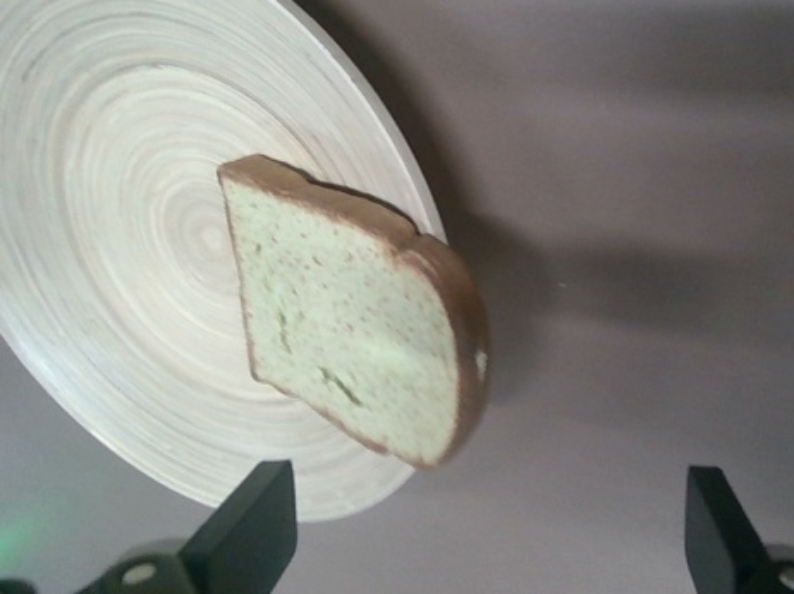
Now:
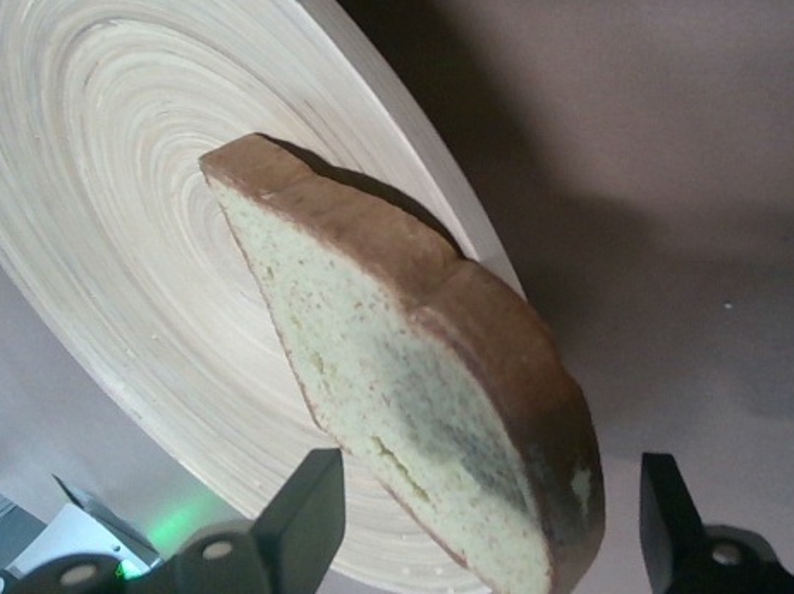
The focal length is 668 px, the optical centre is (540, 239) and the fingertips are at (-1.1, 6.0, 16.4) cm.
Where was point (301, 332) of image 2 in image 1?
[271, 295]
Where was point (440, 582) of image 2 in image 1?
[340, 502]
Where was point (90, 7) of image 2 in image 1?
[143, 53]
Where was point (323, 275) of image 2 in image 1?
[324, 242]
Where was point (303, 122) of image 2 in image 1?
[304, 150]
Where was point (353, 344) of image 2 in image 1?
[333, 290]
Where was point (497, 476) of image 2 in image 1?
[431, 357]
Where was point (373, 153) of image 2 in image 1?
[361, 172]
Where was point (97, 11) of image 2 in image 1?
[148, 56]
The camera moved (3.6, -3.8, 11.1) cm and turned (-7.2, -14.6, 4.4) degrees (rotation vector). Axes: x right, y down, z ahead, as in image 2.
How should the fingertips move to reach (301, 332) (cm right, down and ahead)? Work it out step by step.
Same point in image 1: (271, 295)
Lens distortion: small
With the camera's turn undone = (271, 295) rotated by (7.2, 14.6, -4.4) degrees = (456, 222)
Parallax in x = 456 − 301 = 155 px
Pixels from centre = 456 − 540 = -84 px
Depth = (focal length × move right − pixels from centre × move ahead) / parallax = (668 × 3.6 − (-84) × 11.1) / 155 = (2404.8 − (-932.4)) / 155 = 3337.2 / 155 = 21.5 cm
Right of the camera = (x − centre x) × depth / focal length = (301 − 540) × 21.5 / 668 = -7.7 cm
Down from the camera = (y − centre y) × depth / focal length = (332 − 239) × 21.5 / 668 = 3.0 cm
Offset = (right, down, depth) − fingertips = (-7.7, 3.0, 21.5) − (-1.1, 6.0, 16.4) = (-6.6, -3.0, 5.1) cm
Between the fingers? no
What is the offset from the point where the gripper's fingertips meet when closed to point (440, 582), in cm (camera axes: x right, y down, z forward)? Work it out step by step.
Same point in image 1: (340, 502)
Lens distortion: small
With the camera's turn undone = (340, 502) rotated by (7.2, 14.6, -4.4) degrees = (536, 408)
Parallax in y = 408 − 582 = -174 px
Pixels from centre = 408 − 239 = 169 px
Depth = (focal length × move down − pixels from centre × move ahead) / parallax = (668 × (-3.8) − 169 × 11.1) / (-174) = (-2538.4 − 1875.9) / (-174) = -4414.3 / (-174) = 25.4 cm
Right of the camera ≈ -3.8 cm
Down from the camera ≈ 13.2 cm
Offset = (right, down, depth) − fingertips = (-3.8, 13.2, 25.4) − (-1.1, 6.0, 16.4) = (-2.7, 7.2, 9.0) cm
Between the fingers? no
